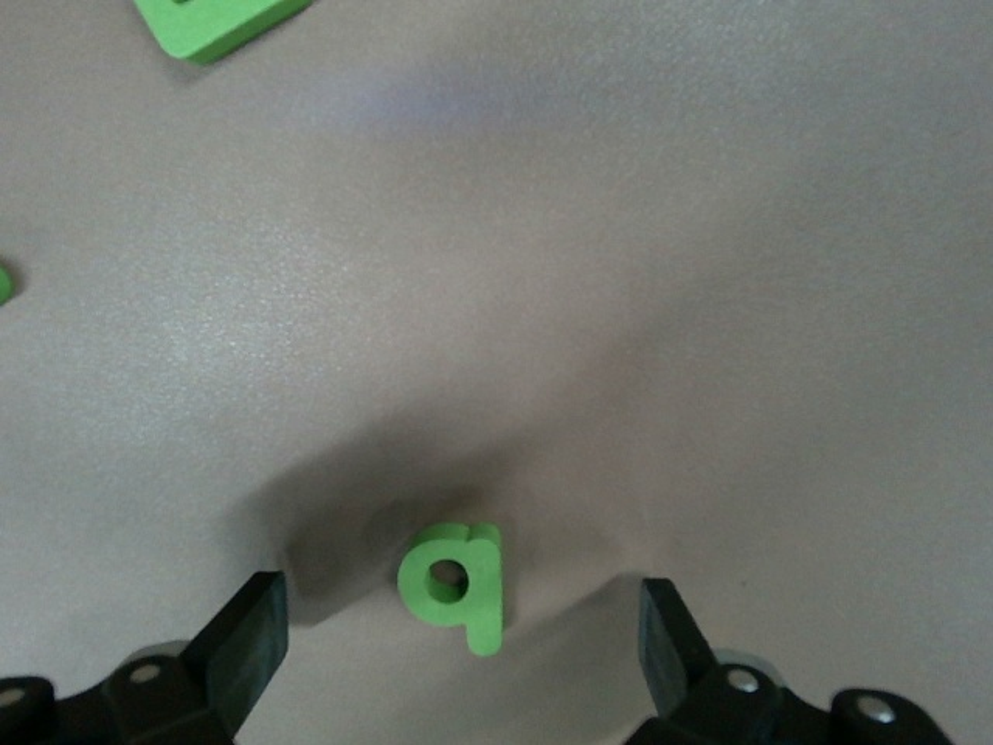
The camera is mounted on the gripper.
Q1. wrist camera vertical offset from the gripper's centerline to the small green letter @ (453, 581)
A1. Up 0.014 meters

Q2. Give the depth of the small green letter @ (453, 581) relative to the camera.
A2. 0.147 meters

